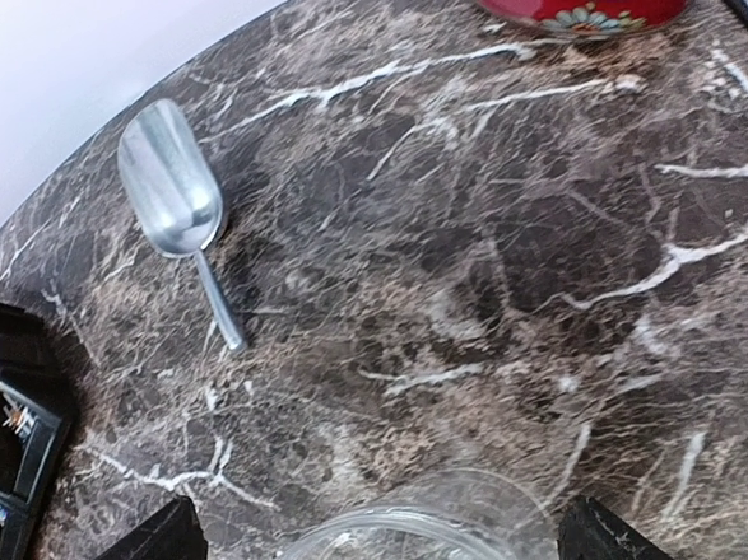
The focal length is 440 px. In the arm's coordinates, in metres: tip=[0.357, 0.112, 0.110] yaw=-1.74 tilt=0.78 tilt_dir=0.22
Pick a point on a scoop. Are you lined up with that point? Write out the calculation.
Scoop: at (170, 183)
Going straight down, the gripper lands at: (463, 475)
Gap right in the picture ~ -0.156 m
Gap up in the picture ~ 0.160 m
Picture right, in the arm's axes = (cos(yaw), sin(yaw)) = (cos(-1.74), sin(-1.74)) = (-0.168, -0.986)
Picture up, in the arm's axes = (-sin(yaw), cos(yaw)) = (0.986, -0.168)
Move = gap right * picture right + gap up * picture up = -0.156 * (-0.168, -0.986) + 0.160 * (0.986, -0.168) = (0.184, 0.127) m
New position = tip + move = (0.357, 0.112) + (0.184, 0.127) = (0.541, 0.239) m
Distance to move = sqrt(0.184**2 + 0.127**2) = 0.224 m
Lined up (within 0.02 m)? 0.224 >= 0.02, so no
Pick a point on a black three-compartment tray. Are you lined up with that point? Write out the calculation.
Black three-compartment tray: at (28, 387)
Going straight down, the gripper lands at: (463, 475)
Gap right in the picture ~ -0.310 m
Gap up in the picture ~ 0.034 m
Picture right, in the arm's axes = (cos(yaw), sin(yaw)) = (cos(-1.74), sin(-1.74)) = (-0.168, -0.986)
Picture up, in the arm's axes = (-sin(yaw), cos(yaw)) = (0.986, -0.168)
Move = gap right * picture right + gap up * picture up = -0.310 * (-0.168, -0.986) + 0.034 * (0.986, -0.168) = (0.086, 0.300) m
New position = tip + move = (0.357, 0.112) + (0.086, 0.300) = (0.443, 0.412) m
Distance to move = sqrt(0.086**2 + 0.300**2) = 0.312 m
Lined up (within 0.02 m)? 0.312 >= 0.02, so no
